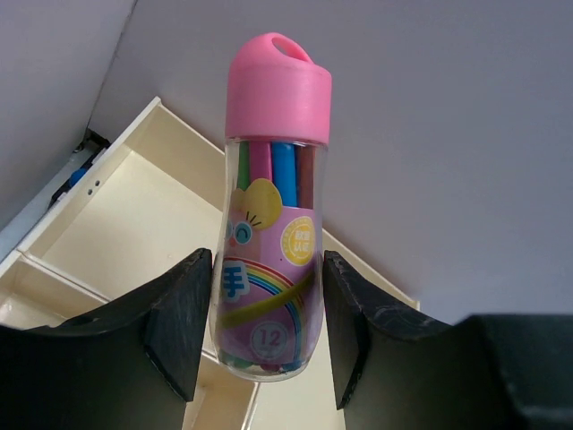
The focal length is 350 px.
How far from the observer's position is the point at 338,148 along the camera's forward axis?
27.0 cm

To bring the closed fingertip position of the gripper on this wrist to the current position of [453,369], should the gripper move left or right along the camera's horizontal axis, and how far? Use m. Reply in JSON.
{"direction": "right", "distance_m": 0.025}

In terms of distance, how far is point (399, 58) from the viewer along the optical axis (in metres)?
0.21

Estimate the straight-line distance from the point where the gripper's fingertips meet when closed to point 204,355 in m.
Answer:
0.12

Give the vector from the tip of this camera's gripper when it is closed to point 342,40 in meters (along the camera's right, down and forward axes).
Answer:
(0.043, -0.123, 0.059)

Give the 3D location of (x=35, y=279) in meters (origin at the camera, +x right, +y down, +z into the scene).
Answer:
(-0.141, 0.035, 0.201)

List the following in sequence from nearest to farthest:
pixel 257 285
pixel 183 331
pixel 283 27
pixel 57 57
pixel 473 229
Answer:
pixel 183 331, pixel 257 285, pixel 57 57, pixel 283 27, pixel 473 229

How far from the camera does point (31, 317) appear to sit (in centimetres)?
23.2

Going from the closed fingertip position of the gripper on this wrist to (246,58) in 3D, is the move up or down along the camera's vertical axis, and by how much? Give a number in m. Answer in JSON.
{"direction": "up", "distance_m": 0.072}

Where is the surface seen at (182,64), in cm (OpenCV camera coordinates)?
(-7.0, -11.1, 25.2)

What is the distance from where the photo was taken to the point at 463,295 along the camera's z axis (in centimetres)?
36.6

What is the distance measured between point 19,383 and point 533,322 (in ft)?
0.19

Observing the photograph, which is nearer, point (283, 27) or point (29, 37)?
point (29, 37)

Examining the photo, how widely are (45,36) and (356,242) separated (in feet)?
0.94

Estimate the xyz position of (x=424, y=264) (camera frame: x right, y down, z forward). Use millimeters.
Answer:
(143, 46, 345)

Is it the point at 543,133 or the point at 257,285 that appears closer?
the point at 257,285

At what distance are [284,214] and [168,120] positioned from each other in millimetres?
204

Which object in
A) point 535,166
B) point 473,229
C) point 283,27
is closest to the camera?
point 283,27

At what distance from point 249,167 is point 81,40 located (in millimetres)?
137

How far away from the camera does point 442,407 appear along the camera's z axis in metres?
0.04

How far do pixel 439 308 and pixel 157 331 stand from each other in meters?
0.39

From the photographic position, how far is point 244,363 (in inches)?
5.03

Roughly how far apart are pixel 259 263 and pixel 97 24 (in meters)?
0.17

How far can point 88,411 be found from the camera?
5.7 centimetres

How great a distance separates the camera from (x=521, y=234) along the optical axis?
0.28 m

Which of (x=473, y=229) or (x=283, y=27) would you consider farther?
(x=473, y=229)

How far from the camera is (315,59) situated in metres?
0.22
